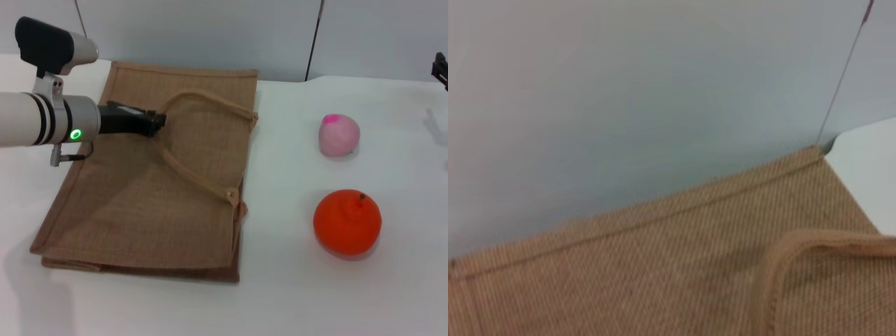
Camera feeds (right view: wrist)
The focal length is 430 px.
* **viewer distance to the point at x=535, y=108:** 25.1 cm
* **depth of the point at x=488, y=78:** 22.8 cm
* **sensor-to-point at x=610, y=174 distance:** 31.3 cm
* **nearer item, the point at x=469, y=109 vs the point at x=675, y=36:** The point at x=469, y=109
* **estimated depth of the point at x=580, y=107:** 26.7 cm
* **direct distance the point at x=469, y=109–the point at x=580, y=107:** 6.3 cm
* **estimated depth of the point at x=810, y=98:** 38.2 cm
